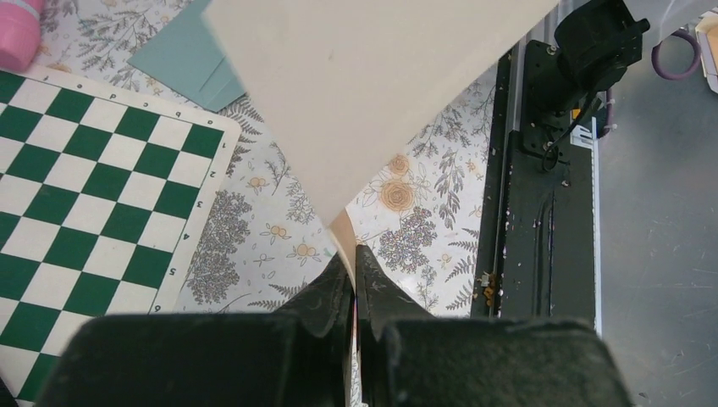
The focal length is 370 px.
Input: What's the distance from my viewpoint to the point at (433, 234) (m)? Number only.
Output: 0.426
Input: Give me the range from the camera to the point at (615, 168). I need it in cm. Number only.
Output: 50.4
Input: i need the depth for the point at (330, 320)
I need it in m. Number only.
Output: 0.073
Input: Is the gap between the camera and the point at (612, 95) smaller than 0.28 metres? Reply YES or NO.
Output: NO.
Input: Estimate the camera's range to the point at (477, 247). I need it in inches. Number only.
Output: 16.9
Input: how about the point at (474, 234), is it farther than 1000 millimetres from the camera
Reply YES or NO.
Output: NO.
